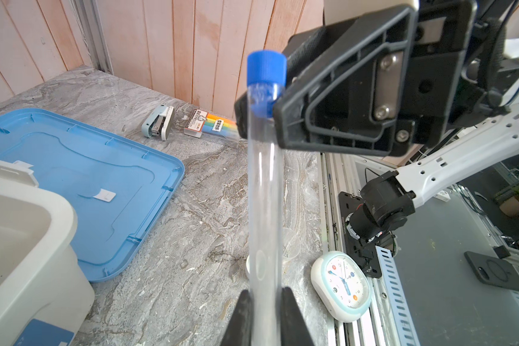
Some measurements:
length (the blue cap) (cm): 1.5
